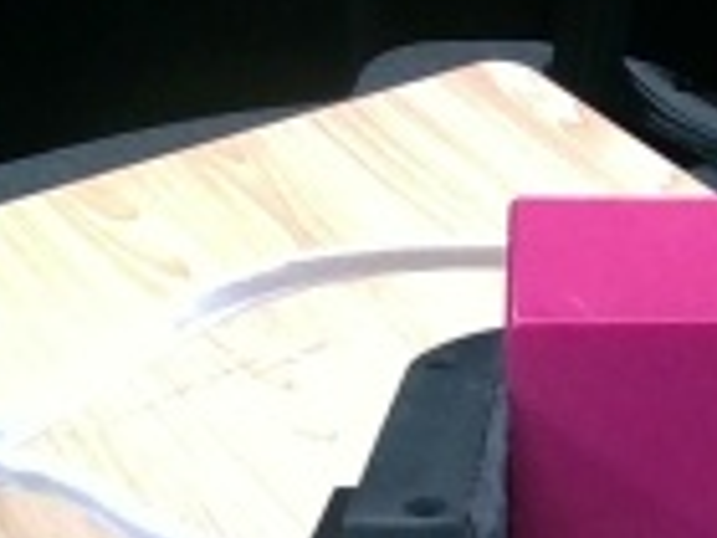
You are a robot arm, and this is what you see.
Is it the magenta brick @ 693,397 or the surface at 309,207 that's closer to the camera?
The magenta brick @ 693,397 is nearer the lens.
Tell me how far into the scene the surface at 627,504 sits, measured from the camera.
Around 81 mm.
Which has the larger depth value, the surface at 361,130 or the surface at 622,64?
The surface at 622,64.
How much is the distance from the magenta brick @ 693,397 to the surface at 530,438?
My estimate is 13 mm.
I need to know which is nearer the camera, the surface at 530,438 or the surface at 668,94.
The surface at 530,438 sits closer.
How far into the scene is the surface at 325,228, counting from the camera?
The camera is 528 mm from the surface at 325,228.
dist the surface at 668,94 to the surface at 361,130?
I get 1251 mm.
